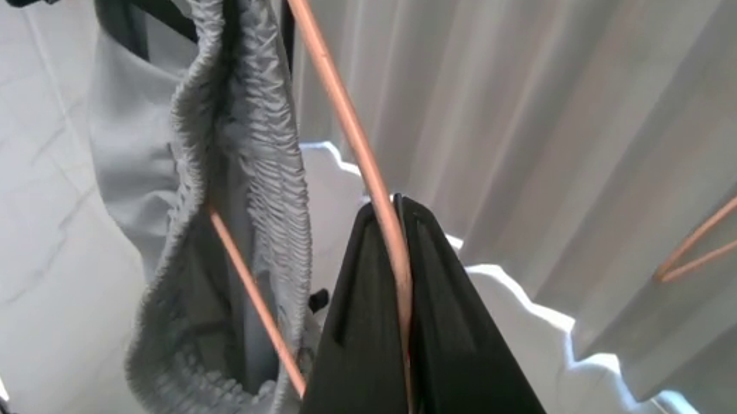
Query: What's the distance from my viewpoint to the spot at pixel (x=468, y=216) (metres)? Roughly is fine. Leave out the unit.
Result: 1.4
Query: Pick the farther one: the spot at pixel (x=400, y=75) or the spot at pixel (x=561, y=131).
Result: spot at pixel (x=400, y=75)
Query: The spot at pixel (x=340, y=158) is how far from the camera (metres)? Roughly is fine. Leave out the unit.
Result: 1.8
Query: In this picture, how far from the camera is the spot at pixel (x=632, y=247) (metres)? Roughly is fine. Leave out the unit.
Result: 1.1
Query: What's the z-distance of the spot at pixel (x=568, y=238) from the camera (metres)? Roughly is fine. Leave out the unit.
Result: 1.2
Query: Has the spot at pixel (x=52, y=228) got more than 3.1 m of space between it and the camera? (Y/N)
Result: N
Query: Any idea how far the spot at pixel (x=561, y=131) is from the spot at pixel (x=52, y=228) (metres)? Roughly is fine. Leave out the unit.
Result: 1.4
